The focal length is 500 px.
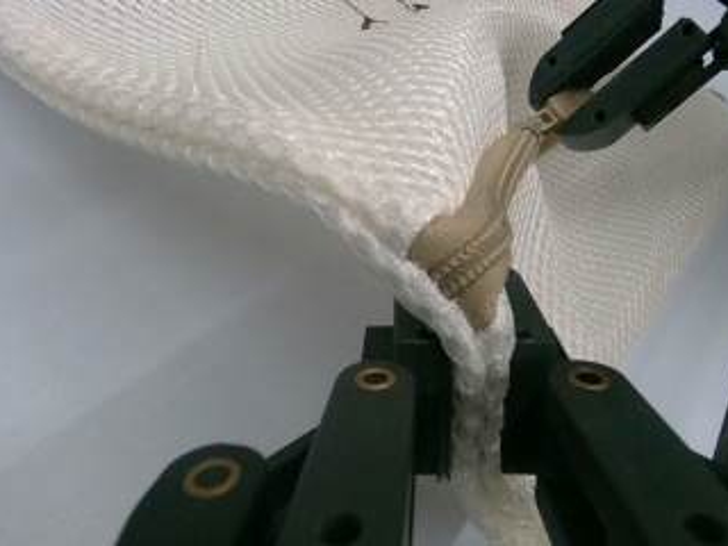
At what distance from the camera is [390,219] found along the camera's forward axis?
7.9 centimetres

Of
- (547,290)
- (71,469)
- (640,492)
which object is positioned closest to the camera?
(640,492)

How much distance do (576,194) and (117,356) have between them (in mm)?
171

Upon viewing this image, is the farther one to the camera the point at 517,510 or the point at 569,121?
the point at 569,121

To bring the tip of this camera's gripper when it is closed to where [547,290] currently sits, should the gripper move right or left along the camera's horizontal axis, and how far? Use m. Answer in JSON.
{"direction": "right", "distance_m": 0.041}

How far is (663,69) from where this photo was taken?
117mm

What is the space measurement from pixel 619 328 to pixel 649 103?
3.09 inches

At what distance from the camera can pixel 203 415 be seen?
0.380 feet

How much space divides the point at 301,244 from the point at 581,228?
0.112 metres

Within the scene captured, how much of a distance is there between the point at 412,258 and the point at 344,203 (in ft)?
0.048

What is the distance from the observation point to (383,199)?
0.264 ft

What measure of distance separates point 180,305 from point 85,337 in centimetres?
2.2

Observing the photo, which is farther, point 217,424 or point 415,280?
point 217,424

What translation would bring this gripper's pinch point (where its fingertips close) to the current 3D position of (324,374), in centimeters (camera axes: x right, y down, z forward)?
(-2.8, 1.7, 0.8)

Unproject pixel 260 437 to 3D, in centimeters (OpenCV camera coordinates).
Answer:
(-2.4, 3.8, 11.6)

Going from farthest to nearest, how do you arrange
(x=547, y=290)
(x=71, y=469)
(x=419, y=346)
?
(x=547, y=290), (x=71, y=469), (x=419, y=346)

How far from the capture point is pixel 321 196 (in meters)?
0.082

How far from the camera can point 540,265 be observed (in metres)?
0.160

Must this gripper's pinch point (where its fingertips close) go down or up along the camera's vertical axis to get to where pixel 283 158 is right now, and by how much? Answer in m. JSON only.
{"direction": "up", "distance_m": 0.027}

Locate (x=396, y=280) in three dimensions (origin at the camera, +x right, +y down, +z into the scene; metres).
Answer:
(0.005, 0.001, 0.077)

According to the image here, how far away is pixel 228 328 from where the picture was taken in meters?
0.128

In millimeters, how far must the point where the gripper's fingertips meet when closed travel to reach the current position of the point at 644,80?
77

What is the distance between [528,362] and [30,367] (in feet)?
0.343

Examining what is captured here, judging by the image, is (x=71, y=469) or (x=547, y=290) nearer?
(x=71, y=469)

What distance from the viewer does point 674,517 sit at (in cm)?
4.3

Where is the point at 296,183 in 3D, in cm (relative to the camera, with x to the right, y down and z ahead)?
(-1.1, -1.5, 8.4)

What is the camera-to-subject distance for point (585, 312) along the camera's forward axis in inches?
6.33
